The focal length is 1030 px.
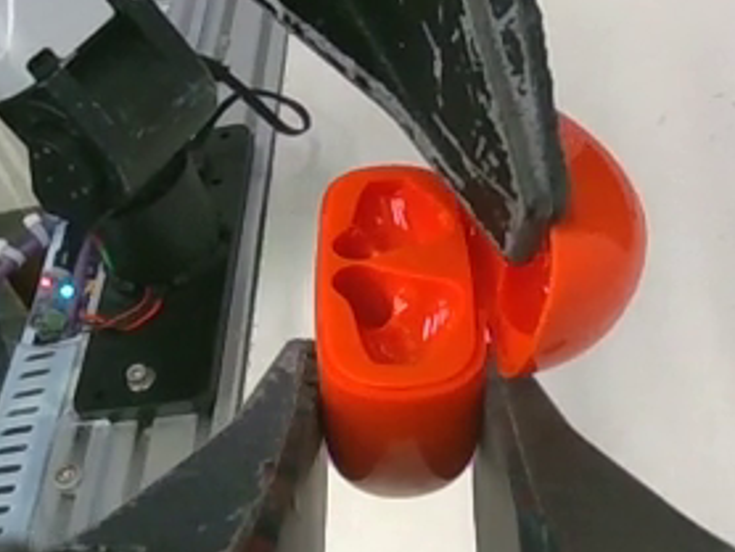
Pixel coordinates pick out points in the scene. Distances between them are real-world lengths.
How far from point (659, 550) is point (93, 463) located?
0.435 m

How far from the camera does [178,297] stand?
0.530 metres

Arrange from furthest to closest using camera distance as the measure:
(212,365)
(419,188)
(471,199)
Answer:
(212,365) > (419,188) > (471,199)

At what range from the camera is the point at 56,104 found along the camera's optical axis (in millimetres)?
430

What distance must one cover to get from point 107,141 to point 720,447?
28.5 centimetres

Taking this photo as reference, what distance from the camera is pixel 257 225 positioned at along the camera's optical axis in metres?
0.560

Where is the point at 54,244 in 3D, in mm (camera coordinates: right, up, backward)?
(-175, 18, -584)

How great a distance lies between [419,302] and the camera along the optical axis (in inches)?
5.13

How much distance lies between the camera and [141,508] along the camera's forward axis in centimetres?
8.9

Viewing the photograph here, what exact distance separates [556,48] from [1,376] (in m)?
0.362

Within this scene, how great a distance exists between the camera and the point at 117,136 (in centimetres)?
44.6

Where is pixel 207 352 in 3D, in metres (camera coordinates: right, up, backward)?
(-0.076, -0.036, -0.501)

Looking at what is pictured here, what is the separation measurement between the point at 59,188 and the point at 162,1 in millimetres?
318

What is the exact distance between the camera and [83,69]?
43.6 centimetres

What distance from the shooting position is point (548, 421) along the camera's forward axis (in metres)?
0.112

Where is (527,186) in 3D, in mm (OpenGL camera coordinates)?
(18, 10, -112)

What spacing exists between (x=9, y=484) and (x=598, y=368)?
275 millimetres

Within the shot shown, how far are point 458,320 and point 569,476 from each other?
1.36 inches

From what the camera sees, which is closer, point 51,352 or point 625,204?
point 625,204

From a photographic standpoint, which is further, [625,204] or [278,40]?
[278,40]

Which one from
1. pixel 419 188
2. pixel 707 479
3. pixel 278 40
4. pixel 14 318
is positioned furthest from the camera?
pixel 278 40

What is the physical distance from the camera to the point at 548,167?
0.111m

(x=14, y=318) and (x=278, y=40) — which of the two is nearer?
(x=14, y=318)
